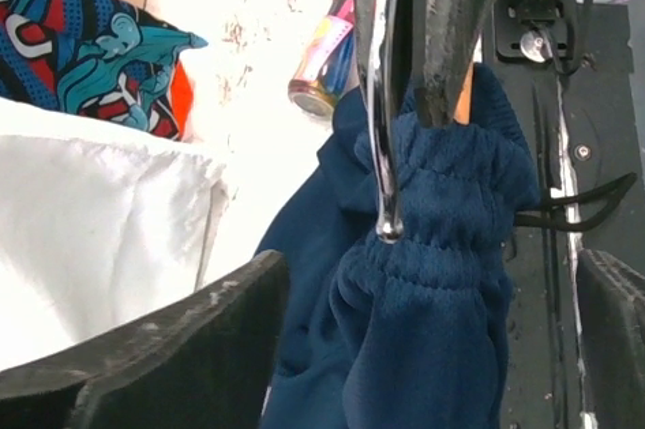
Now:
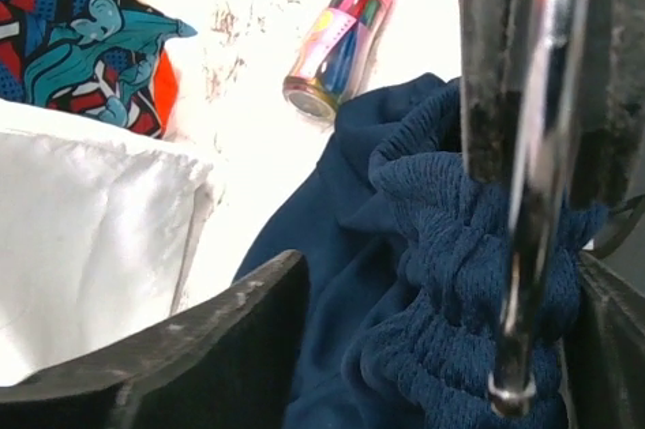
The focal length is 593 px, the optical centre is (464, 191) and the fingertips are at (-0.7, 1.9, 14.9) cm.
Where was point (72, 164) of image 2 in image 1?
[102, 164]
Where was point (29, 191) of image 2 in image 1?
[65, 189]
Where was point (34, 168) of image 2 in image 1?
[70, 168]
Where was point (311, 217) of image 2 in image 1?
[316, 207]
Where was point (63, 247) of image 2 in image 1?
[96, 239]
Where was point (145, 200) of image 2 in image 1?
[166, 197]
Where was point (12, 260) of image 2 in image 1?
[54, 251]
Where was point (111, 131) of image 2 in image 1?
[134, 134]
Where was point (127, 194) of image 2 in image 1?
[150, 191]
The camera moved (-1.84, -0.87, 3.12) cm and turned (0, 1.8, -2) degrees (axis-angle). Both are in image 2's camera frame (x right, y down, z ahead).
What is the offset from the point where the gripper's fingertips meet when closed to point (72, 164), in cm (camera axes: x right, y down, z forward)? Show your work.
In image 1: (102, 164)
Lens distortion: small
Corrected for the turn = (102, 164) rotated by (0, -1.8, 2) degrees = (77, 150)
Shift in y = 150 − 164 = -14 px
Pixels from centre = 150 − 191 = -41 px
Depth = (focal length × move down − pixels from centre × move ahead) / shift = (593 × (-0.87) − (-41) × 3.12) / (-14) = (-515.91 − (-127.92)) / (-14) = -387.99 / (-14) = 27.7 cm
Right of the camera ≈ -18.5 cm
Down from the camera ≈ -1.3 cm
From the fingertips = (right, down, depth) − fingertips = (-18.5, -1.3, 27.7) − (-0.7, 1.9, 14.9) = (-17.8, -3.2, 12.8) cm
Would the fingertips close on that exact spot? no
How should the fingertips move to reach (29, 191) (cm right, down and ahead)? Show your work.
In image 1: (65, 189)
Lens distortion: small
Corrected for the turn = (65, 189) rotated by (0, -1.8, 2) degrees = (38, 174)
Shift in y = 174 − 191 = -17 px
Pixels from centre = 174 − 191 = -17 px
Depth = (focal length × move down − pixels from centre × move ahead) / shift = (593 × (-0.87) − (-17) × 3.12) / (-17) = (-515.91 − (-53.04)) / (-17) = -462.87 / (-17) = 27.2 cm
Right of the camera ≈ -20.2 cm
Down from the camera ≈ 0.0 cm
From the fingertips = (right, down, depth) − fingertips = (-20.2, 0.0, 27.2) − (-0.7, 1.9, 14.9) = (-19.5, -1.9, 12.3) cm
Would the fingertips close on that exact spot? no
